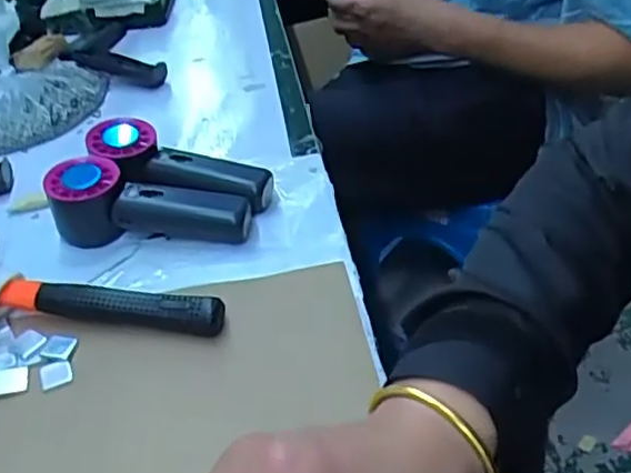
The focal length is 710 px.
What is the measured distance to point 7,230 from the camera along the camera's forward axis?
1.966ft

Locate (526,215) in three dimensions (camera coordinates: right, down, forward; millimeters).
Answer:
(109, -11, 369)

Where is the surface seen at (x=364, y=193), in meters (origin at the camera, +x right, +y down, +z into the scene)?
(0.070, -0.061, 1.016)

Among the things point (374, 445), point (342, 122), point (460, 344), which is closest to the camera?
point (374, 445)

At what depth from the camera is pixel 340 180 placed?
1010 mm

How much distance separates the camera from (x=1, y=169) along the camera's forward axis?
64.1 cm

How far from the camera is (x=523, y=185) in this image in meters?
0.390

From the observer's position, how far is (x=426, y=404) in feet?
0.948

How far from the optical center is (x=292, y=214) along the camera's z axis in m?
0.575

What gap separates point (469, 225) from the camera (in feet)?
3.350

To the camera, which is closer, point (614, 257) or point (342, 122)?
point (614, 257)

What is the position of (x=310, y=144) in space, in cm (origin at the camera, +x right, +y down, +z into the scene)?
(-0.5, -8.4, 65.2)

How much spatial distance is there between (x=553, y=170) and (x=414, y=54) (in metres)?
0.554

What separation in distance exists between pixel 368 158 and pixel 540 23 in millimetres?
277

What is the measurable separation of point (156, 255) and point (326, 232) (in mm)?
132

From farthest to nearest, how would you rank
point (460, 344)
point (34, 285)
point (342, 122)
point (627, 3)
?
point (342, 122) > point (627, 3) > point (34, 285) > point (460, 344)

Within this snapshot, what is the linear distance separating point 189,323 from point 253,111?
295 mm

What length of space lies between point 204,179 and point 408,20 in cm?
38.9

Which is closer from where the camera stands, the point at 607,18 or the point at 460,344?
the point at 460,344

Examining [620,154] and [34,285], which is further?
[34,285]

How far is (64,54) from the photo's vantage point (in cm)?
80.3

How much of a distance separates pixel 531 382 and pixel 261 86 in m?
0.516

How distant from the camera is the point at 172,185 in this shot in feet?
1.843
